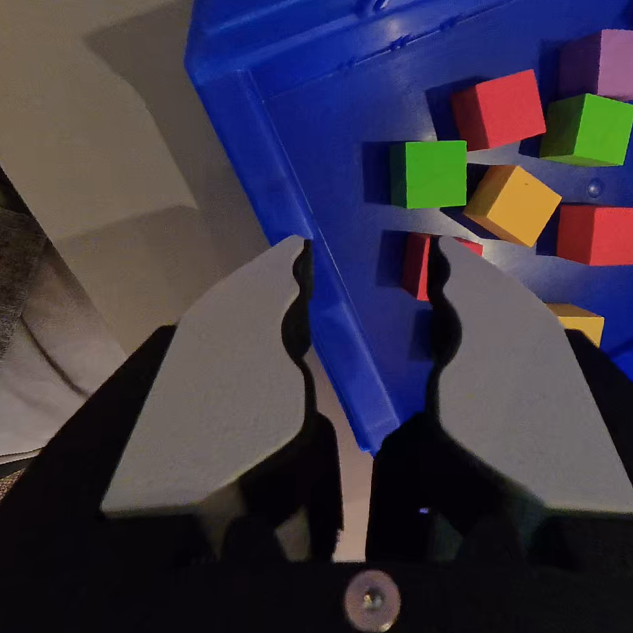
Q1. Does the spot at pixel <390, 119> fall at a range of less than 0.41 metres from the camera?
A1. yep

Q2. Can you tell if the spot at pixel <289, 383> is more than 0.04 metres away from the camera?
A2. yep

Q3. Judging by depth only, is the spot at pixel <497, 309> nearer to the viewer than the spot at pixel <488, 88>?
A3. yep

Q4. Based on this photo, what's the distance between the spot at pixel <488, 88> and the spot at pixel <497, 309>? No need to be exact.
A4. 0.11 metres

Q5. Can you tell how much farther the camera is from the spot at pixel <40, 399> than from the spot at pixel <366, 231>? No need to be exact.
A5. 0.15 metres

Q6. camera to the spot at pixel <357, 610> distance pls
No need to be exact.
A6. 0.05 metres

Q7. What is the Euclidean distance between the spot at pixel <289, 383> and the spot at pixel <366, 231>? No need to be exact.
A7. 0.13 metres

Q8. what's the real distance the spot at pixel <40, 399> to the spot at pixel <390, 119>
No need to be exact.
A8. 0.30 metres

